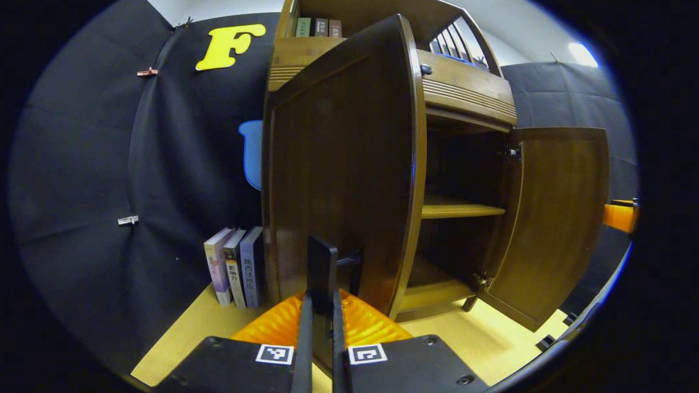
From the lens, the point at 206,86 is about 23 in away.
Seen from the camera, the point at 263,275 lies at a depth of 22 in.
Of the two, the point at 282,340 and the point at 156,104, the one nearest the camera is the point at 282,340.
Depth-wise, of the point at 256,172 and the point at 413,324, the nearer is the point at 413,324.
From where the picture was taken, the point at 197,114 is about 24 in away.
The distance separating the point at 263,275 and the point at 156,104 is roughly 35 in.
